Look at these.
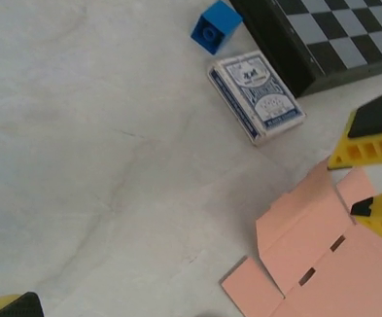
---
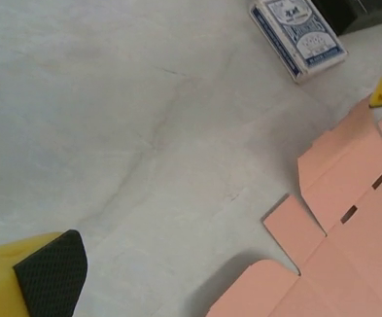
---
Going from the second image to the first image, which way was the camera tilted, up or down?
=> up
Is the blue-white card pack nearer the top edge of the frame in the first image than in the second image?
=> no
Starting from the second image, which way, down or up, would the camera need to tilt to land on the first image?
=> up
